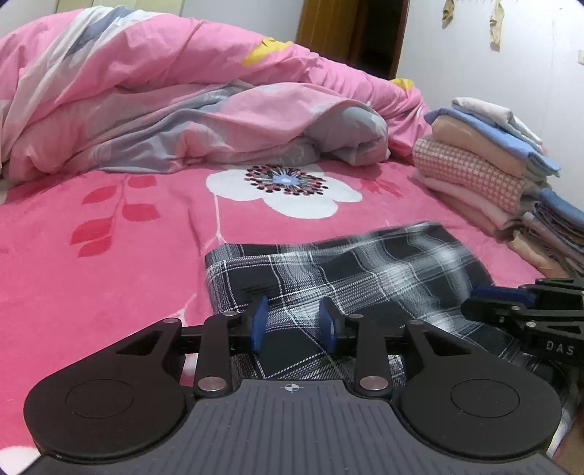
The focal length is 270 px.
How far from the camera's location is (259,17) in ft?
5.88

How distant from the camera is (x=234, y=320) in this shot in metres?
0.10

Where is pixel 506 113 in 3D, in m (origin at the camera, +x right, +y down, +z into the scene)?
(0.377, -0.220, 0.333)

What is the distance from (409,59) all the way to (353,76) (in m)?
1.55

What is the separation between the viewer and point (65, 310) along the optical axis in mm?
133

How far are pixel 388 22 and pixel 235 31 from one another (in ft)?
7.25

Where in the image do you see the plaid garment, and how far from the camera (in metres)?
[347,270], 0.185 metres

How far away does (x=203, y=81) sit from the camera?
380 millimetres

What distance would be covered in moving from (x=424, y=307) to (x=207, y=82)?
44.4cm

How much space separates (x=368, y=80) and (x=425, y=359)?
0.70 m

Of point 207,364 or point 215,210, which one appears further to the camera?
point 215,210

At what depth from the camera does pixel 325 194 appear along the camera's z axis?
40.1 centimetres

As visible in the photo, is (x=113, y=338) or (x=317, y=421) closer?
(x=317, y=421)

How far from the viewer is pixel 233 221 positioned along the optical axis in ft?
0.95

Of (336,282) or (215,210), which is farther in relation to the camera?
(215,210)

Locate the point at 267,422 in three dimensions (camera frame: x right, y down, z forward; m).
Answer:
(-0.006, 0.039, 0.048)

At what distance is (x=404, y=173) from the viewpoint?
2.086 ft

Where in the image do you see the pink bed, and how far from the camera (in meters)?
(110,292), 0.161 meters

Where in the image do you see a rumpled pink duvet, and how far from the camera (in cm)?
[164,102], 35.3 cm

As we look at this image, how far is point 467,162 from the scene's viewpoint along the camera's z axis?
425 mm
